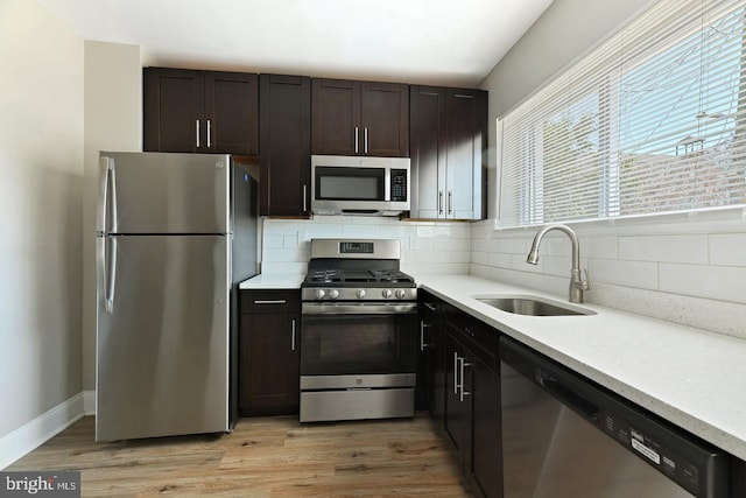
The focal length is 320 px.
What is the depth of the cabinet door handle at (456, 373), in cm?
167.0
